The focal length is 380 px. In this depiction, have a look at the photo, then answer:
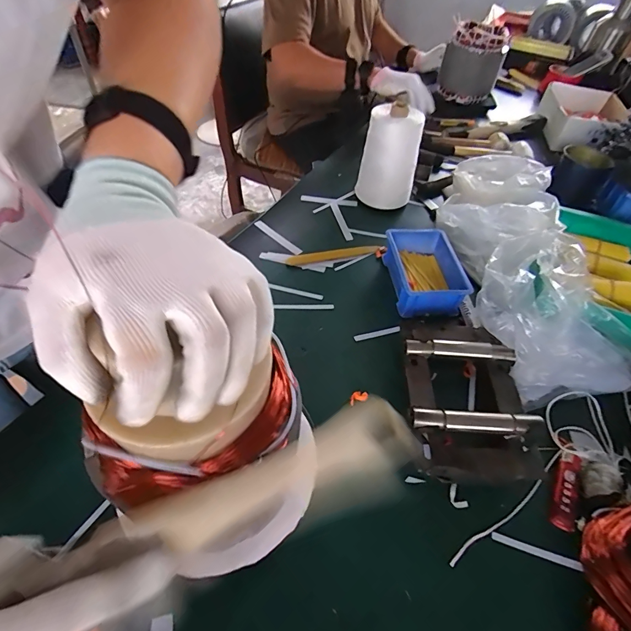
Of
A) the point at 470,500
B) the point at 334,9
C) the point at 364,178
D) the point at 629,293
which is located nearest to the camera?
the point at 470,500

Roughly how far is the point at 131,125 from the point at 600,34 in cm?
147.4

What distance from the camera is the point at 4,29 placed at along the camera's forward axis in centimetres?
16.3

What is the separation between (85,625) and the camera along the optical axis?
0.551 feet

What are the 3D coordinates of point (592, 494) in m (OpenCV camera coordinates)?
(0.290, 0.187, 0.393)

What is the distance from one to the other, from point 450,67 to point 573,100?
0.359 m

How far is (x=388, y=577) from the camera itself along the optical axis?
346mm

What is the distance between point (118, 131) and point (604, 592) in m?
0.526

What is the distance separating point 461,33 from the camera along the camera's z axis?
3.112 feet

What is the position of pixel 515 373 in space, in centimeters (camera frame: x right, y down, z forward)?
(24.3, 7.0, 45.8)

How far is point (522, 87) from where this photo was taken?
112.9 centimetres

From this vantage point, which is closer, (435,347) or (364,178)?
(435,347)

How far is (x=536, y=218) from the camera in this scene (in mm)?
494

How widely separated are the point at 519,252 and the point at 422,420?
269 millimetres

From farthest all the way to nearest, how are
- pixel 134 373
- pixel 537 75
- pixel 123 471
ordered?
pixel 537 75, pixel 123 471, pixel 134 373

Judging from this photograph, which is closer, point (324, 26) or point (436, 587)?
point (436, 587)

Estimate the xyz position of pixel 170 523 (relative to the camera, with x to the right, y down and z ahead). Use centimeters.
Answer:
(-7.7, 11.0, 19.9)

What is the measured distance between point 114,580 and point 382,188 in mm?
664

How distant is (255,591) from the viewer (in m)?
0.336

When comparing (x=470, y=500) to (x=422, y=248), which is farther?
(x=422, y=248)

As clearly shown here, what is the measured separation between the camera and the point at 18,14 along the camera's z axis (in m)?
0.164

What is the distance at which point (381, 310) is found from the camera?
21.74 inches

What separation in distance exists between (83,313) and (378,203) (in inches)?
23.98
